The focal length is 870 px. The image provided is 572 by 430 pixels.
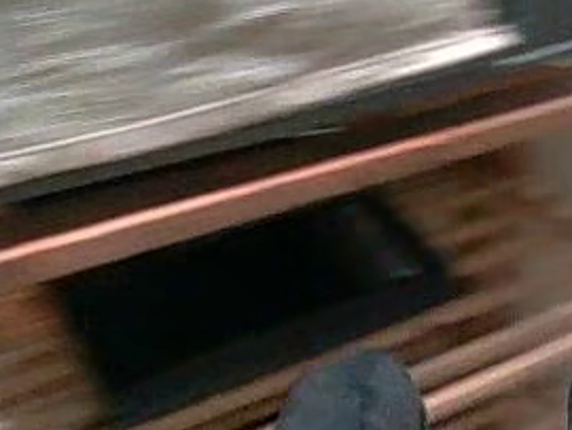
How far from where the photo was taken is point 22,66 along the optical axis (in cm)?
35.1

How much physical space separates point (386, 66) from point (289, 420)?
353 millimetres

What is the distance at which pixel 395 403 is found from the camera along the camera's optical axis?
8.3cm

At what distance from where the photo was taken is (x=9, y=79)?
351 mm

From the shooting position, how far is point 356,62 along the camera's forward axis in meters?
0.407

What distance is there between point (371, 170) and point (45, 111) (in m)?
0.154

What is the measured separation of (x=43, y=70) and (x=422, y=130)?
0.188 meters

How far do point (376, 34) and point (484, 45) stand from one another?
65mm

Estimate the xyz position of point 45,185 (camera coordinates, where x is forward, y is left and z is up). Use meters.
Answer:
(0.381, 0.098, 0.011)

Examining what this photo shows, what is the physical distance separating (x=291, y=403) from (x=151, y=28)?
30.1cm

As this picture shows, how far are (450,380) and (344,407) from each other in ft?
1.777

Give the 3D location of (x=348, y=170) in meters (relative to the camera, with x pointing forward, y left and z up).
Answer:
(0.428, -0.031, 0.021)

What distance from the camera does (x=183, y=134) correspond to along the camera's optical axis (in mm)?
388

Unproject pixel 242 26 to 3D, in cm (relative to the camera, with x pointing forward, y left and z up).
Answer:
(37.6, 1.7, 7.8)

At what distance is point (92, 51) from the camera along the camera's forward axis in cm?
35.7

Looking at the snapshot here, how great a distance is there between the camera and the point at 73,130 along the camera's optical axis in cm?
36.9

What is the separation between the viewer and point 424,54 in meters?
0.421

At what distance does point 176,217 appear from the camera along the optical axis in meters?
0.400
